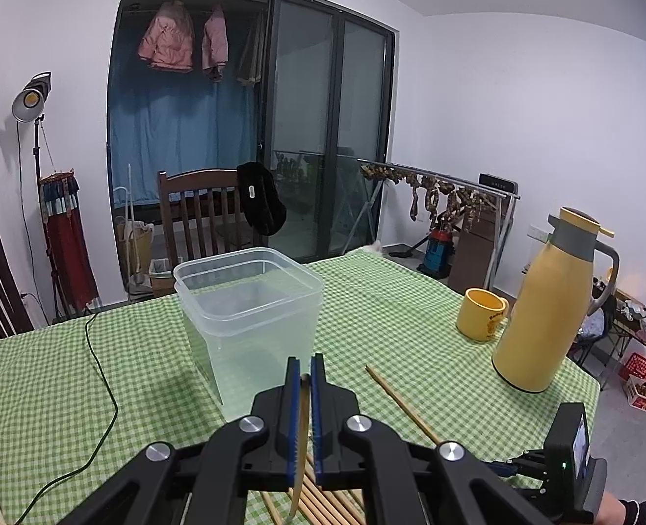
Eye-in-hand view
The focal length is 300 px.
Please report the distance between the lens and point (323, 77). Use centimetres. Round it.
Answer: 215
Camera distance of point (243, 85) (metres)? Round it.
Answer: 2.62
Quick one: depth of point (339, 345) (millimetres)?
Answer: 514
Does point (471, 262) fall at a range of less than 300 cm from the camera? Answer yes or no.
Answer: Yes
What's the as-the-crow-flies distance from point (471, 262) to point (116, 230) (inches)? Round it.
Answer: 105
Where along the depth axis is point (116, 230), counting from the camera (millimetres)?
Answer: 1693
